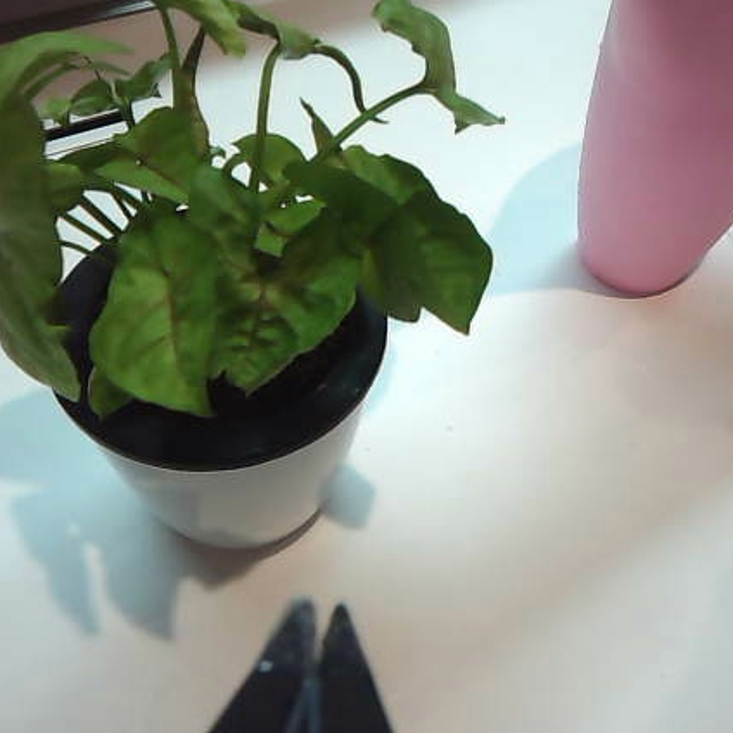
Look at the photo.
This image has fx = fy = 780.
Looking down from my wrist, is the potted plant at (220, 274) off to my left?
a: No b: Yes

b

After a 30 centimeters push forward along its pointing axis, is the end effector still shy of the potted plant at (220, 274)?
a: No b: Yes

a

